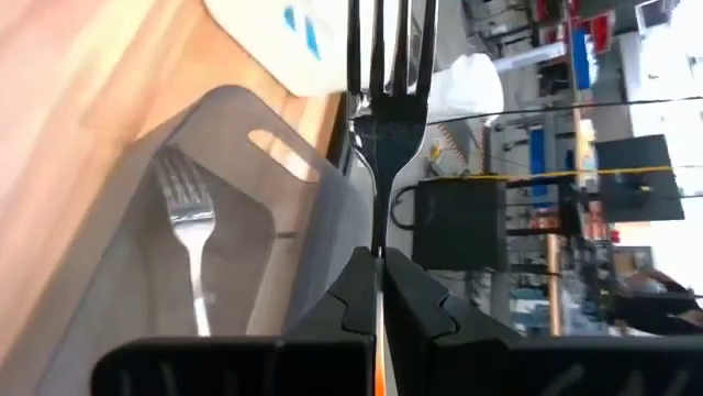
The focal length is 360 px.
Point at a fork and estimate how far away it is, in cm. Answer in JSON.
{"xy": [387, 113], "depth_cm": 9.3}
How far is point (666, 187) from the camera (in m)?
2.236
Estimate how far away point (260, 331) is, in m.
0.264
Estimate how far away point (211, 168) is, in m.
0.241
